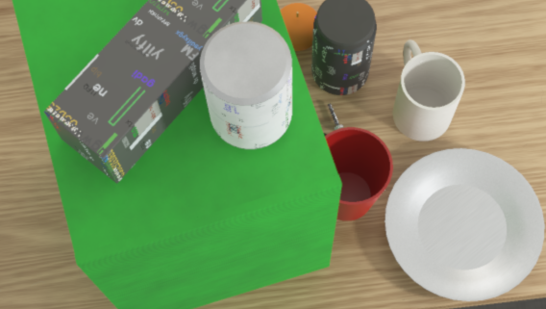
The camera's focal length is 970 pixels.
<question>Determine the distance from the box located at (152,64) to the can located at (248,84). (in m)</question>
<answer>About 0.101m</answer>
<question>Say how much deeper the surface at (253,270) sits than the box located at (152,64). (in m)</question>
<answer>About 0.235m</answer>
<question>Distance of the jar located at (343,43) from the lens in m?</question>
<answer>About 1.096m</answer>
<question>Compute the depth of the cup located at (359,169) in camera coordinates. (in m)</question>
<answer>About 1.175m</answer>
<question>Does the surface at (12,47) or the can located at (248,84) sit farther from the camera?</question>
<answer>The surface at (12,47)</answer>
